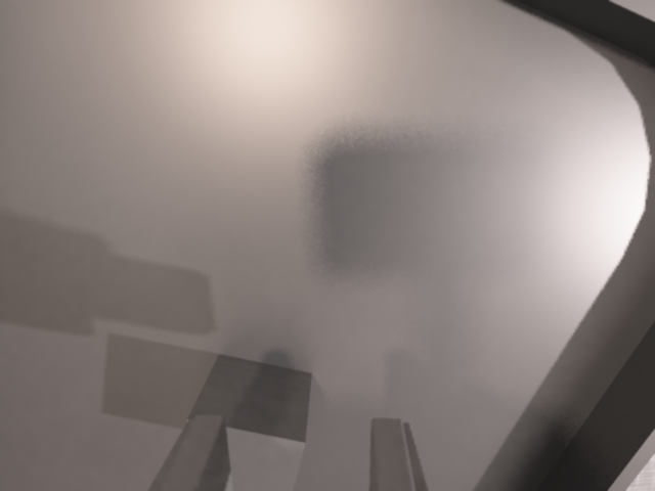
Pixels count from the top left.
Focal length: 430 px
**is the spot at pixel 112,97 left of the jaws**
Yes.

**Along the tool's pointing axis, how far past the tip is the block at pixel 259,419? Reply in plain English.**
To be level with the block at pixel 259,419, the gripper must still advance 1in.

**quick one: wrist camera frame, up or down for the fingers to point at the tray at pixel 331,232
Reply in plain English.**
Per the wrist feed, pointing the jaws at the tray at pixel 331,232 needs a move up.

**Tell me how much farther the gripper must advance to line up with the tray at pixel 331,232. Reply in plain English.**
The along-axis distance from the fingertips to the tray at pixel 331,232 works out to 2in.

